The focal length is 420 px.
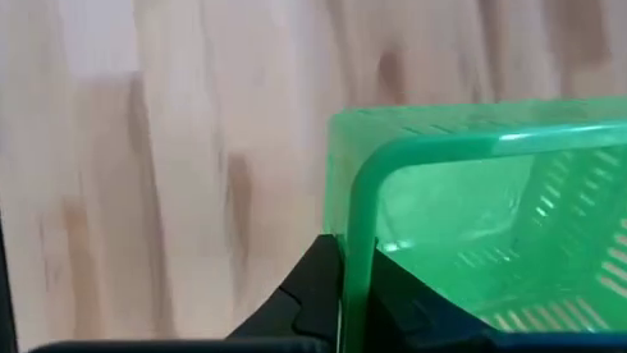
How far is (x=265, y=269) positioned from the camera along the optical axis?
10.21 inches

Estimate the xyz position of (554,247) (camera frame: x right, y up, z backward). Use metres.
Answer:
(0.096, -0.028, -0.166)

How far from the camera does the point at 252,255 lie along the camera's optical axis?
259 millimetres

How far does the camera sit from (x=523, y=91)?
0.280 metres

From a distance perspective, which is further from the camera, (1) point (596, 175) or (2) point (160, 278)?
(2) point (160, 278)

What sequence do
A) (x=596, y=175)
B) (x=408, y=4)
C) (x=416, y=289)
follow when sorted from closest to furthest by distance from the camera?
(x=416, y=289) → (x=596, y=175) → (x=408, y=4)

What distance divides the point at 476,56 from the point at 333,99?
0.100 metres

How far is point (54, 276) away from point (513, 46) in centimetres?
32.8

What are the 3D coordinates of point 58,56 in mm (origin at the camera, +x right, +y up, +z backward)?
(-156, 73, -247)

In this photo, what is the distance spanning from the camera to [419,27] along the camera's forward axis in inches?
10.74

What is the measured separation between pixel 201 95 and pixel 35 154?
107 millimetres

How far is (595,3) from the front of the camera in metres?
0.286

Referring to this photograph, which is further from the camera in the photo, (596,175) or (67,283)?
(67,283)

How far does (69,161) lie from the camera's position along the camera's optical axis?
0.811ft

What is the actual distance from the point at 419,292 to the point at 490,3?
0.264 meters

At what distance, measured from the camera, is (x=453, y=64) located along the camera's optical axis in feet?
0.902

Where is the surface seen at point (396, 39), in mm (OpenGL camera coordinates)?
(53, 89, -271)

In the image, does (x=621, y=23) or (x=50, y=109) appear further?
(x=621, y=23)

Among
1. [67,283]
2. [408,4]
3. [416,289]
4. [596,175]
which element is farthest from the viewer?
[408,4]

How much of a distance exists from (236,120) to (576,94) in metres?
0.228

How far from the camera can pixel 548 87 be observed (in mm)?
282

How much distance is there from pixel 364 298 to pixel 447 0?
0.253 metres

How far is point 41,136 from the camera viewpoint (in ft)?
0.806
